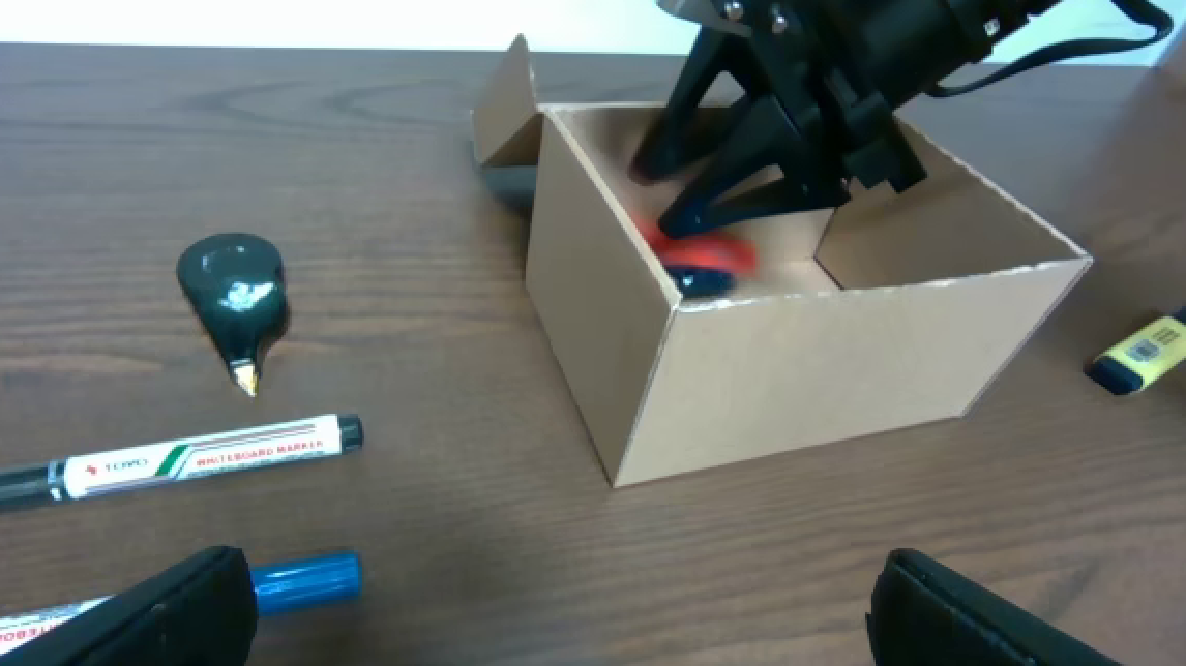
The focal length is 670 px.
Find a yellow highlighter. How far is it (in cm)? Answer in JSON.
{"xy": [1170, 338], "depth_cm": 38.2}
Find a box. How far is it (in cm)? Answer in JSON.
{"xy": [853, 346], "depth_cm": 25.9}
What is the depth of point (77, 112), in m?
0.422
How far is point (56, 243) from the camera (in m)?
0.334
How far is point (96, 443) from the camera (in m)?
0.257
